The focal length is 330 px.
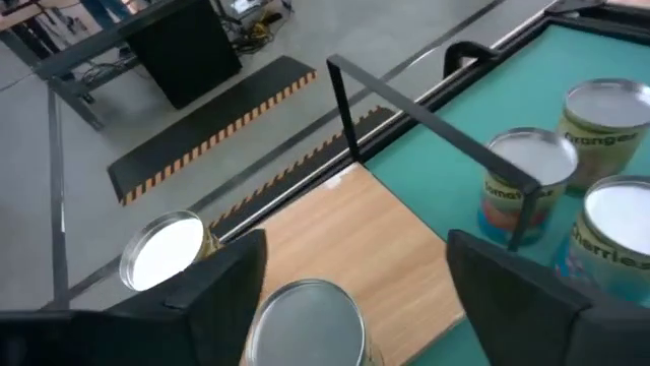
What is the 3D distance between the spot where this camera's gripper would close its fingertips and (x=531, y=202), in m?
0.110

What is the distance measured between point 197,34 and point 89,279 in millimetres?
1631

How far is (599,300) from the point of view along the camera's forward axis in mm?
61

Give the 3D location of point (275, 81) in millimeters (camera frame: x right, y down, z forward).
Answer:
(-361, -721, 2271)

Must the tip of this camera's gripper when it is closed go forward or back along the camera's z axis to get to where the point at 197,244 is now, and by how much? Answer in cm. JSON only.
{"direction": "forward", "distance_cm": 12.9}

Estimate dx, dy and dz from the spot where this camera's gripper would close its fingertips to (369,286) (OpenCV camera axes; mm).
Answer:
(26, 68, 178)

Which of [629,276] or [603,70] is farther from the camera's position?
[603,70]

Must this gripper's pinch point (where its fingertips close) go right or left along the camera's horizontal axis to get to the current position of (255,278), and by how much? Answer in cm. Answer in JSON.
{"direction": "left", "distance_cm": 3.1}

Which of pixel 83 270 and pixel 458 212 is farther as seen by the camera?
pixel 83 270

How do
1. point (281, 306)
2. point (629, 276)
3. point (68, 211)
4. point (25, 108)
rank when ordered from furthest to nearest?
point (25, 108) > point (68, 211) > point (629, 276) > point (281, 306)

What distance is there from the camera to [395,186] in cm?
40.0

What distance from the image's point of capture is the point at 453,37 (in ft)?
6.826

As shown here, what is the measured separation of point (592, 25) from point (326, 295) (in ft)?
1.877

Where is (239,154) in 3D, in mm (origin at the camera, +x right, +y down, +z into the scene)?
(-506, -184, 1874)

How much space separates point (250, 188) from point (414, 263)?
4.806 feet

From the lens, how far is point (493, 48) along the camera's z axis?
0.489 metres

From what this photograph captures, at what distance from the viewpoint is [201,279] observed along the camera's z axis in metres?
0.070

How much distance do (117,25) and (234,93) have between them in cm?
80.2

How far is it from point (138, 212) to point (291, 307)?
187.1cm

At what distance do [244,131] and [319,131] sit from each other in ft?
1.621

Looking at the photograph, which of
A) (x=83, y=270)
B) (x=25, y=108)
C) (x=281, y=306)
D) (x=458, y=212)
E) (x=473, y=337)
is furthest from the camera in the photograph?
(x=25, y=108)

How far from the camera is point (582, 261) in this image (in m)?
0.245

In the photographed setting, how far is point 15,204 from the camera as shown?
6.990ft

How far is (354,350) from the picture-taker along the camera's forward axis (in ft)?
0.557

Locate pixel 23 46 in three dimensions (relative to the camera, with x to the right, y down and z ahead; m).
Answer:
(-1.953, -0.898, 2.095)

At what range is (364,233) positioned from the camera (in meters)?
0.322

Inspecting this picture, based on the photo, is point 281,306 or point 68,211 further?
point 68,211
